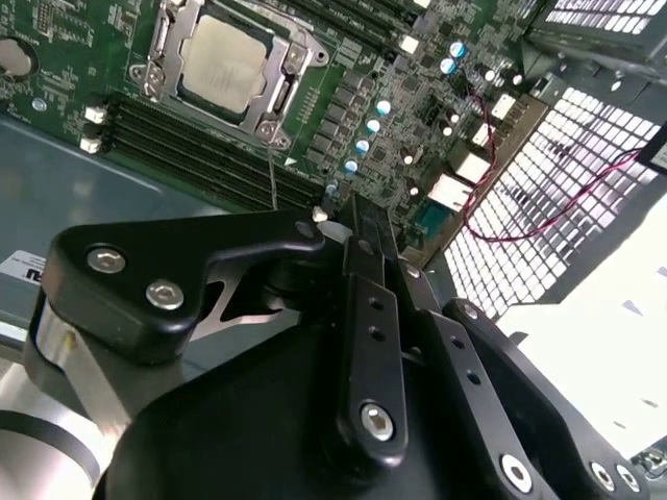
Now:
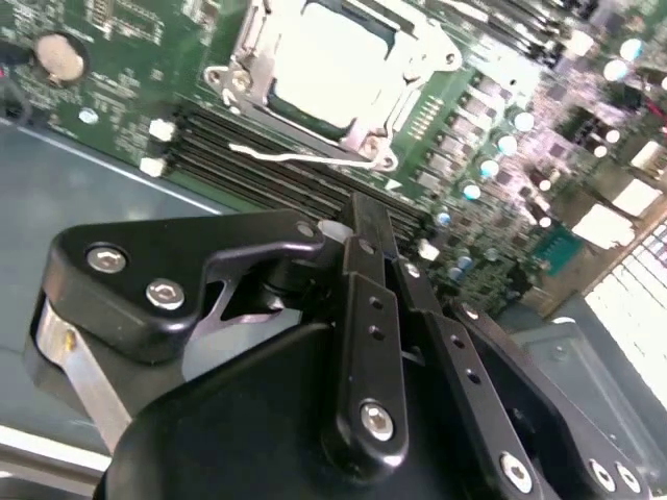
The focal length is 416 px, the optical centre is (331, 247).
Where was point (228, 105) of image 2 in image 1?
[149, 96]
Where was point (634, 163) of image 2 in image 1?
[474, 141]
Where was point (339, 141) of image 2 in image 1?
[238, 124]
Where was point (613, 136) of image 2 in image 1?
[455, 119]
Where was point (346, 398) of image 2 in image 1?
on the gripper
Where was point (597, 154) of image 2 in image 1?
[445, 134]
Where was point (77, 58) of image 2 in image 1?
[27, 58]
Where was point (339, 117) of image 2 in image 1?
[236, 104]
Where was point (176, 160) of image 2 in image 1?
[111, 141]
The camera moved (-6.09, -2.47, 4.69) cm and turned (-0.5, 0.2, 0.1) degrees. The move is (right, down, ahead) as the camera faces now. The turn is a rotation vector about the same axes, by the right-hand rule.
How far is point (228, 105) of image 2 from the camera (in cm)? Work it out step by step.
In image 1: (149, 96)
Lens distortion: small
Corrected for the turn = (149, 96) rotated by (0.5, -0.2, -0.1) degrees = (146, 92)
Parallax in x = 146 - 228 = -82 px
Pixels from centre = 146 - 331 = -185 px
Depth = (focal length * move right - pixels from centre * move ahead) / parallax = (416 * (-6.09) - (-185) * 4.69) / (-82) = (-2533.44 - (-867.65)) / (-82) = -1665.79 / (-82) = 20.3 cm
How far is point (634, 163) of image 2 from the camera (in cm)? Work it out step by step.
In image 1: (474, 141)
Lens distortion: small
Corrected for the turn = (474, 141) rotated by (0.5, -0.2, -0.1) degrees = (473, 137)
Parallax in x = 473 - 634 = -161 px
Pixels from centre = 473 - 331 = 142 px
Depth = (focal length * move right - pixels from centre * move ahead) / parallax = (416 * (-6.09) - 142 * 4.69) / (-161) = (-2533.44 - 665.98) / (-161) = -3199.42 / (-161) = 19.9 cm
